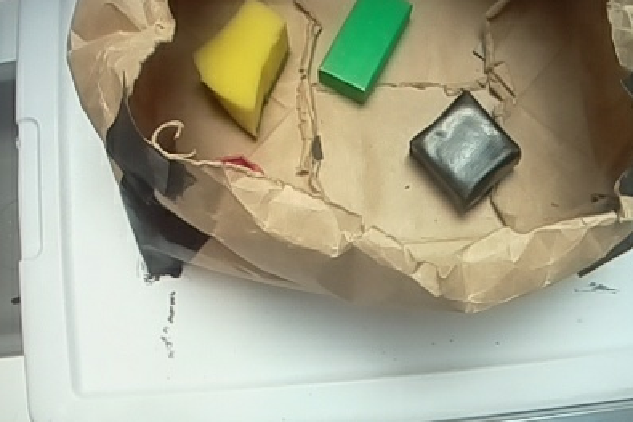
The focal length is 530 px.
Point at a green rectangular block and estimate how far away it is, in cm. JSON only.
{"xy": [354, 60], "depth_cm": 28.9}
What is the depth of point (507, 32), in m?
0.302
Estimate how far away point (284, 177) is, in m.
0.296
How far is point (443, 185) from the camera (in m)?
0.288
